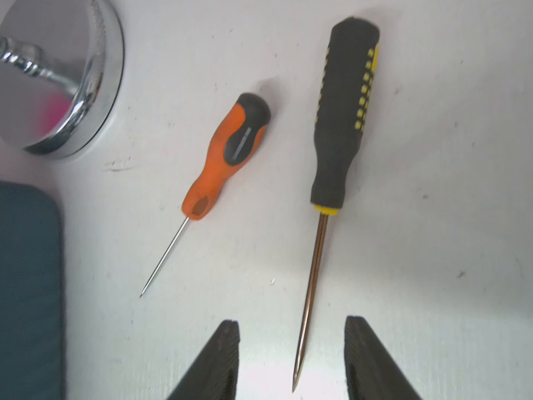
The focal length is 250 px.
Quick check: fingertips to the black-and-yellow screwdriver located at (x=341, y=120), along the approach axis, how far? [centimeters] Format: JSON Answer: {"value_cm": 6.3}
In the camera's picture, would you move the gripper up or down to point at the black-and-yellow screwdriver located at (x=341, y=120)? Format: JSON Answer: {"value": "up"}
Could you work out how far sideways the hand must move to line up with the black-and-yellow screwdriver located at (x=341, y=120)? [centimeters] Format: JSON Count right as positive. Answer: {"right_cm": 3.2}
